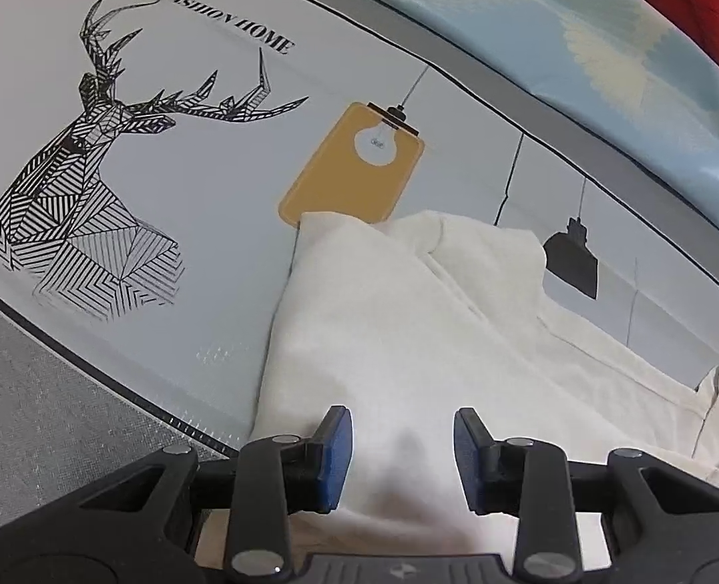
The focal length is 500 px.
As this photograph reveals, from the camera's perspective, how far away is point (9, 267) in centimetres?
21.7

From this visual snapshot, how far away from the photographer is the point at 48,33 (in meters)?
0.273

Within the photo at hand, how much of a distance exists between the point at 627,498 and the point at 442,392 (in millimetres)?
162

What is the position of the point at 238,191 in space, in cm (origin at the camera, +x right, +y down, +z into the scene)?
(-7.0, -5.7, 27.9)

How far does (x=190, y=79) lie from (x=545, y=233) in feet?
0.891

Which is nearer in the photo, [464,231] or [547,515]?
[547,515]

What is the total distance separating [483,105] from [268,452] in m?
0.357

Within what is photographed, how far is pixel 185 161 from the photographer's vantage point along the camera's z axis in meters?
0.274

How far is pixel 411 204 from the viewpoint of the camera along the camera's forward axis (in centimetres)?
31.6

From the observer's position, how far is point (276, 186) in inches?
11.32

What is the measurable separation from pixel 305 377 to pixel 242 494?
0.135 meters

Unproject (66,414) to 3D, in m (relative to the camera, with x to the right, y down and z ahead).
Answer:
(-0.140, 0.056, 0.204)

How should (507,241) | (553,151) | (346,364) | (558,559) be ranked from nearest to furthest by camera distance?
(558,559), (346,364), (507,241), (553,151)

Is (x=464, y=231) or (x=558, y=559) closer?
(x=558, y=559)

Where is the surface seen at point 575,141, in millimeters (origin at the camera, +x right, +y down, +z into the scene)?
(192, -137, 410)

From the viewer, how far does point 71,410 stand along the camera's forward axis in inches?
8.08

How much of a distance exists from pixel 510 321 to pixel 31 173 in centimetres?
29.9

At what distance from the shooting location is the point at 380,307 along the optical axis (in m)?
0.248

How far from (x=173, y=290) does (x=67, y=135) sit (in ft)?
0.404

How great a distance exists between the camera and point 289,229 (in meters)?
0.280

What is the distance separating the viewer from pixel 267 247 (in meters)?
0.272

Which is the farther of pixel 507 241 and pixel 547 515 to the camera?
pixel 507 241

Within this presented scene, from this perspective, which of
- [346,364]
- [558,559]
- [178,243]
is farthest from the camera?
[178,243]
